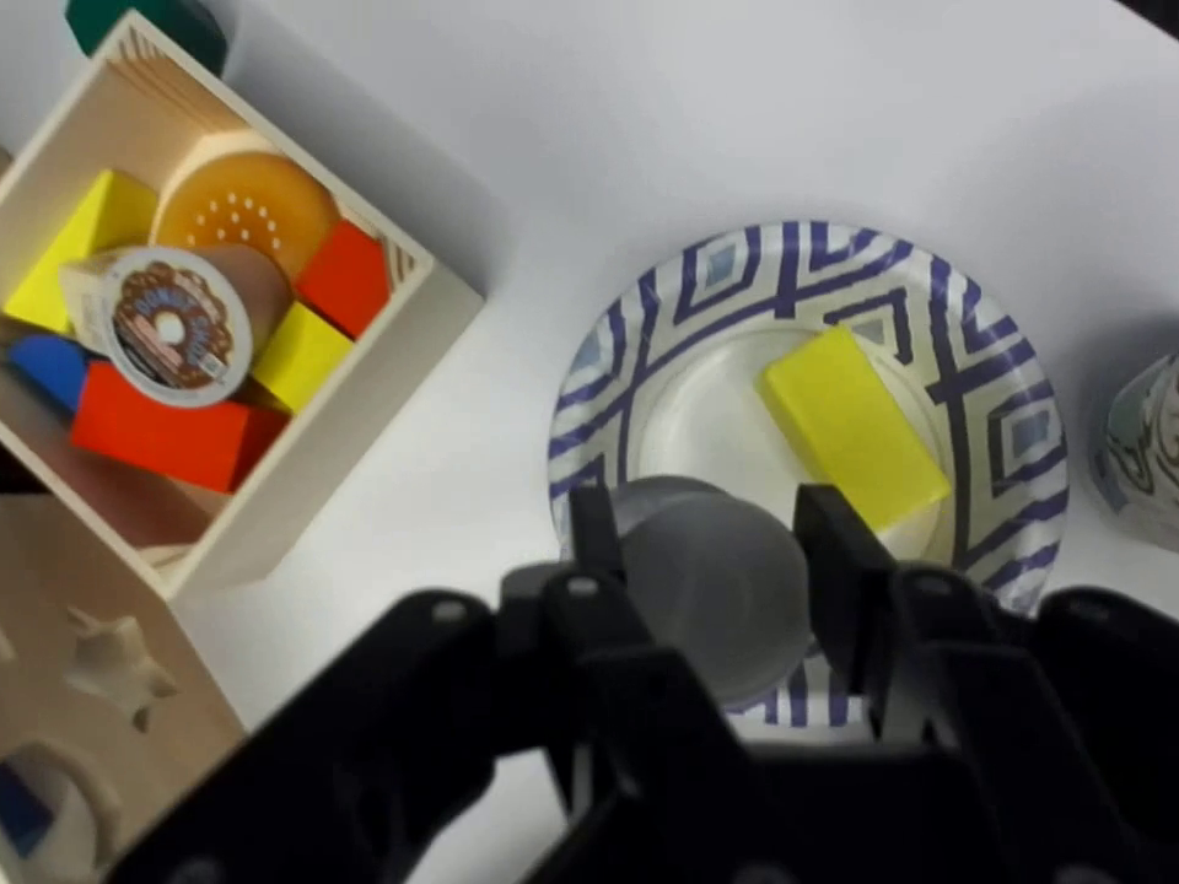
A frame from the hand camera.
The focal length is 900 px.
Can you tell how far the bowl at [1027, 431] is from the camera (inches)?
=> About 10.2 in
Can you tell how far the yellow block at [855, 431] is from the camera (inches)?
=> About 10.5 in
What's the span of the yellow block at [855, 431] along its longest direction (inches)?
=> About 2.3 in
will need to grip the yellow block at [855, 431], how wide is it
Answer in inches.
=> About 1.2 in
